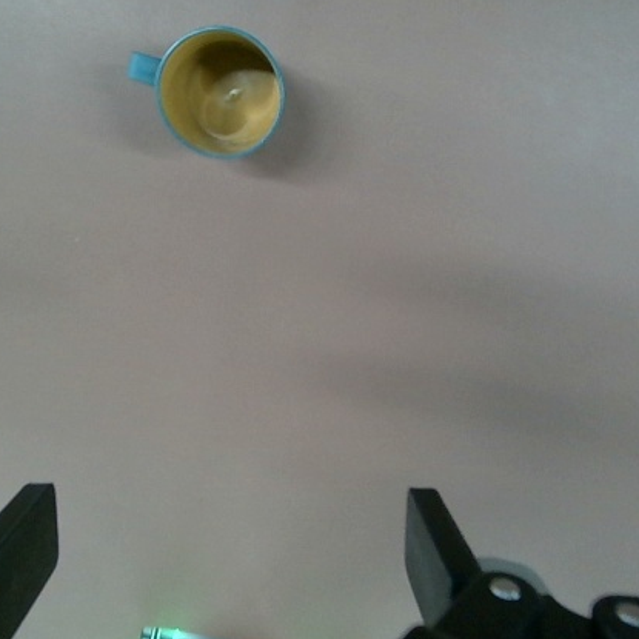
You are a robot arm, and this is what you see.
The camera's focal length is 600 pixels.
the cup seen at (x=216, y=80) lateral position vs fingertips ... 33 millimetres to the left
the cup seen at (x=216, y=80) depth along approach from the gripper tips ... 322 millimetres
